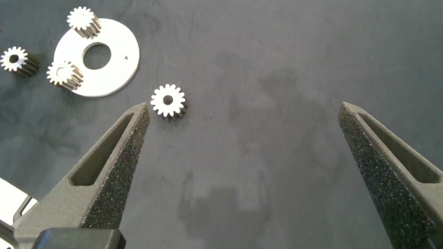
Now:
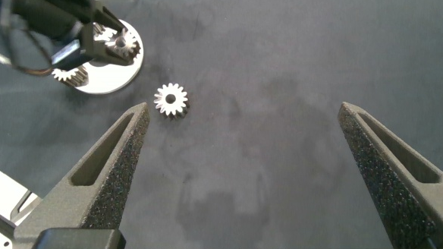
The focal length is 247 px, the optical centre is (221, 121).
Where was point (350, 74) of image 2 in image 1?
[349, 70]
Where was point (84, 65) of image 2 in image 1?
[80, 68]
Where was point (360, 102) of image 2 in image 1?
[359, 97]
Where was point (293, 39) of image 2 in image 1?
[291, 36]
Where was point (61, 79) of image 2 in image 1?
[57, 83]
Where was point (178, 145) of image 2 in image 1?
[177, 146]
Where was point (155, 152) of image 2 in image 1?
[154, 154]
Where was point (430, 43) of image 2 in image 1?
[429, 36]
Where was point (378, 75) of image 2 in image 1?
[377, 70]
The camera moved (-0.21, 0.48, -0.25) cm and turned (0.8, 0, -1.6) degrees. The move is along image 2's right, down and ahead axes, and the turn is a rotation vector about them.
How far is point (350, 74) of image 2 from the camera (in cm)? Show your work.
Match in image 1: (349, 70)
Lens distortion: small
Without the rotation = (349, 70) rotated by (-0.8, 0, 1.6) degrees = (350, 77)
Disparity in y = 77 − 74 = 3 px, too small to triangulate
Depth ≈ 40.6 cm
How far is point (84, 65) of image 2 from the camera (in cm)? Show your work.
Match in image 1: (80, 68)
Lens distortion: small
Without the rotation = (80, 68) rotated by (-0.8, 0, 1.6) degrees = (82, 68)
Disparity in y = 68 − 65 = 3 px, too small to triangulate
Depth ≈ 39.8 cm
